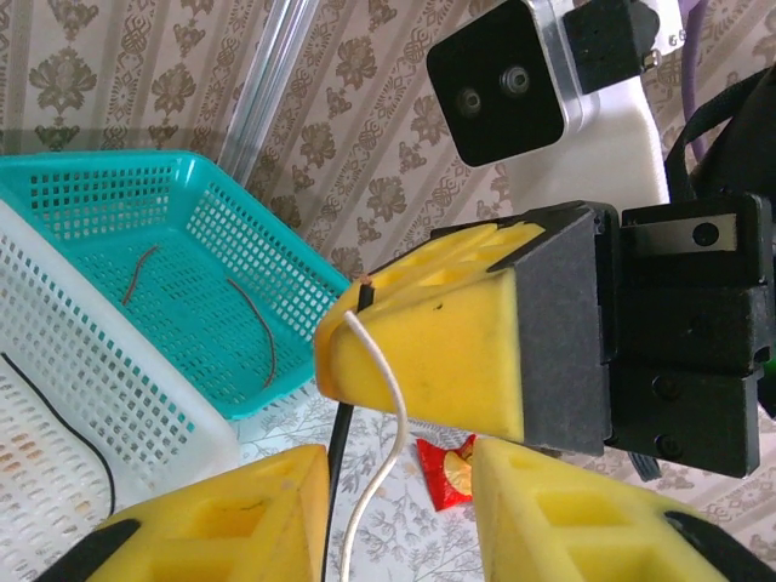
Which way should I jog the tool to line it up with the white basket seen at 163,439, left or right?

Left!

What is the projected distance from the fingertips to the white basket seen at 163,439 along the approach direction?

The white basket seen at 163,439: 0.206 m.

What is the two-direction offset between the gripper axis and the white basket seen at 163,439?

The gripper should go 0.179 m left and 0.188 m down.

